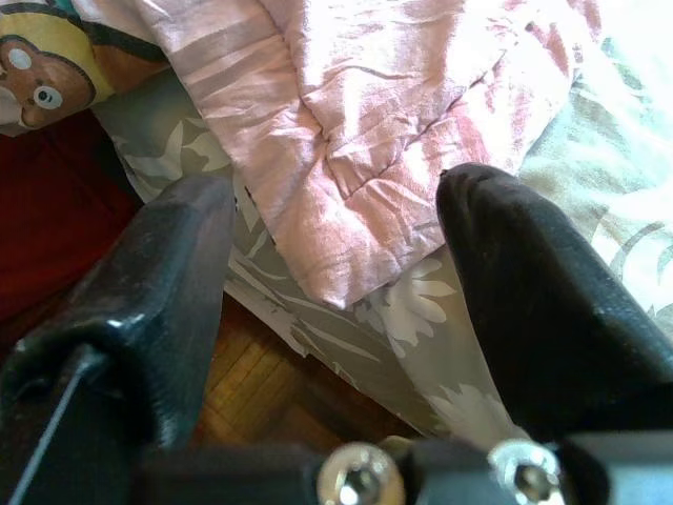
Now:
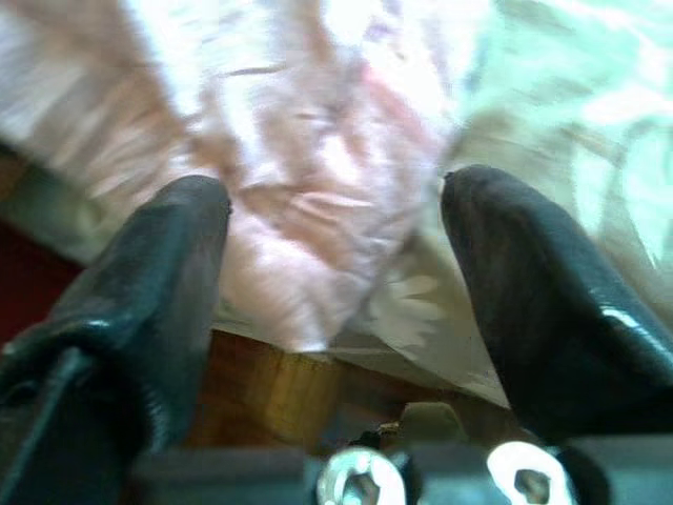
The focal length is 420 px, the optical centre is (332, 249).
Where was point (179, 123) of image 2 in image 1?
[301, 88]
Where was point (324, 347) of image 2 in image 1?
[346, 307]
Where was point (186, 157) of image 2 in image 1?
[295, 115]
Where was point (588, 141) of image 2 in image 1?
[608, 223]
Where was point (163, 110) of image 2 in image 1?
[293, 73]
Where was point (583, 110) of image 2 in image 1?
[611, 199]
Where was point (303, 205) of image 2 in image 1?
[376, 187]
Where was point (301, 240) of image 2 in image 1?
[362, 213]
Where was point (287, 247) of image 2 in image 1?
[349, 215]
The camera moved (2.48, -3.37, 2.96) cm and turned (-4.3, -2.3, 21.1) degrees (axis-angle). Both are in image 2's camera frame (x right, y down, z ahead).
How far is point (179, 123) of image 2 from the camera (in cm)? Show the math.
Same point in image 1: (301, 88)
Lens distortion: small
With the camera's turn undone = (301, 88) rotated by (4.3, 2.3, -21.1) degrees = (254, 72)
Parallax in x = 254 − 179 = 75 px
Pixels from centre = 254 − 332 = -78 px
Depth = (focal length × move right − pixels from centre × move ahead) / parallax = (420 × 2.48 − (-78) × 2.96) / 75 = (1041.6 − (-230.88)) / 75 = 1272.48 / 75 = 17.0 cm
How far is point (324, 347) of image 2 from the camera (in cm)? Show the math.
Same point in image 1: (346, 307)
Lens distortion: small
With the camera's turn undone = (346, 307) rotated by (4.3, 2.3, -21.1) degrees = (377, 264)
Parallax in y = 264 − 347 = -83 px
Pixels from centre = 264 − 249 = 15 px
Depth = (focal length × move down − pixels from centre × move ahead) / parallax = (420 × (-3.37) − 15 × 2.96) / (-83) = (-1415.4 − 44.4) / (-83) = -1459.8 / (-83) = 17.6 cm
